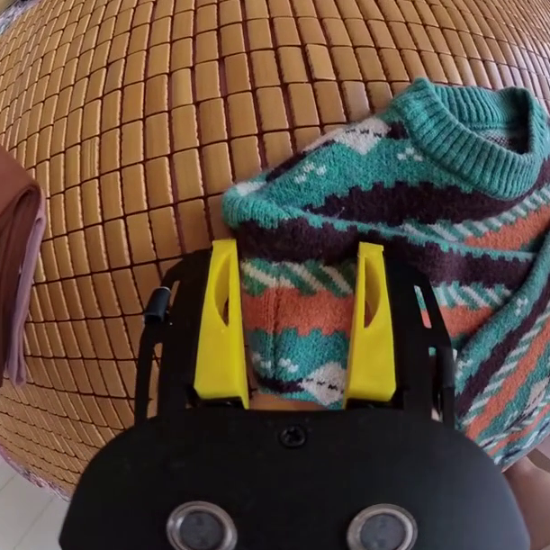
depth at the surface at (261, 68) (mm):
165
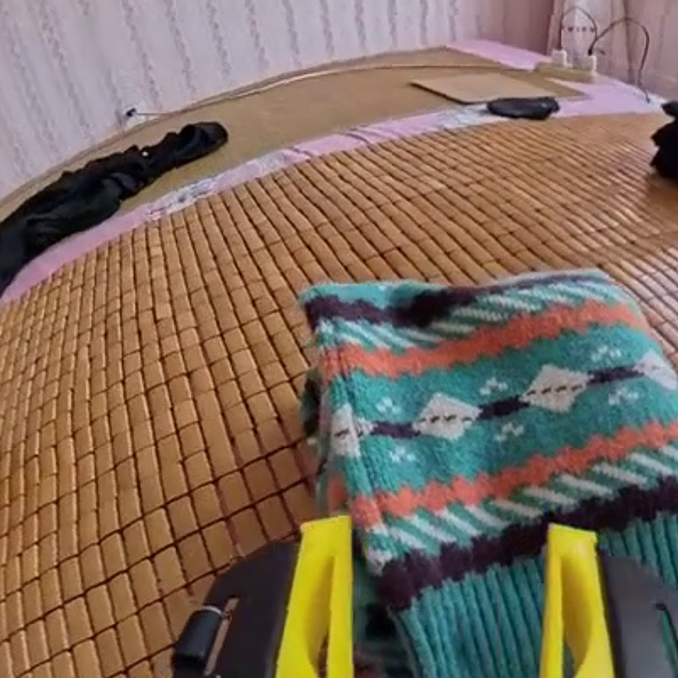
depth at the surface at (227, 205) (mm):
863
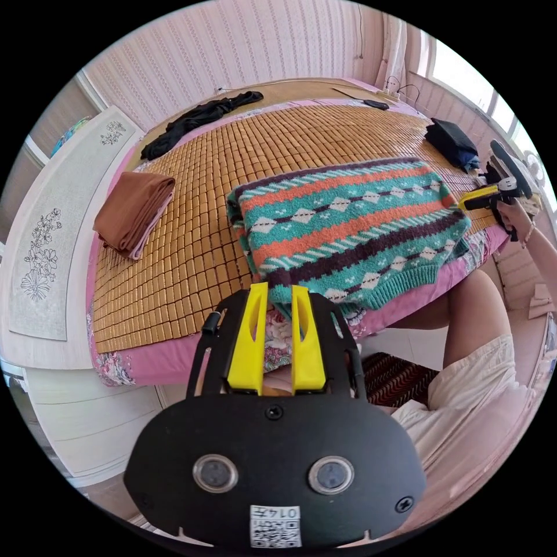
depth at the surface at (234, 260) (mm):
330
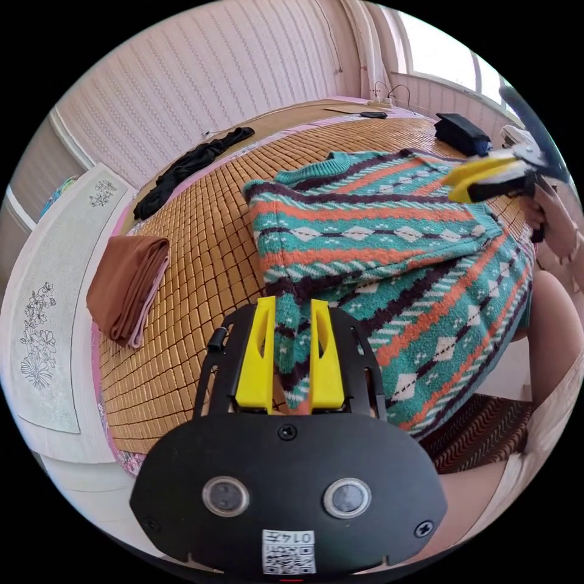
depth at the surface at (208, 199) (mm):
442
